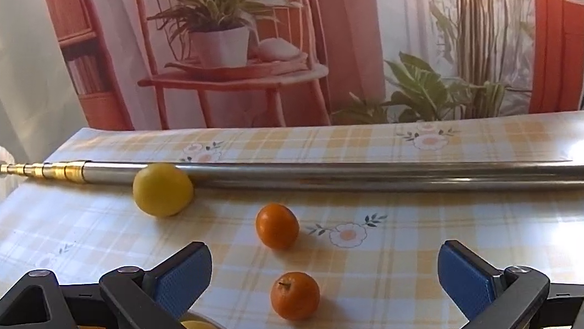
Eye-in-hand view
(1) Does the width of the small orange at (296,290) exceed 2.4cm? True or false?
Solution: true
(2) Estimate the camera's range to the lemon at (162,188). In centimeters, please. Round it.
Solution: 38cm
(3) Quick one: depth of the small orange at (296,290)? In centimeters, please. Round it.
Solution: 27cm
